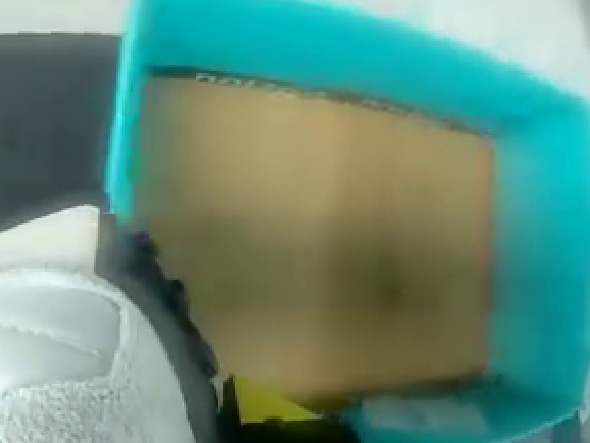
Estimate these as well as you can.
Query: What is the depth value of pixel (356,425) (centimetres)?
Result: 30.9 centimetres
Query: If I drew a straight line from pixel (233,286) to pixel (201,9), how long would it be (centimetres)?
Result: 21.9 centimetres
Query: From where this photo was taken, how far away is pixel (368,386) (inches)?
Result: 15.6 inches
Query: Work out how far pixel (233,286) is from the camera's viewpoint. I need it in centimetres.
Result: 35.4 centimetres
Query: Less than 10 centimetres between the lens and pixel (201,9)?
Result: no
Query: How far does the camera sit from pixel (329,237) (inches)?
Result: 15.3 inches
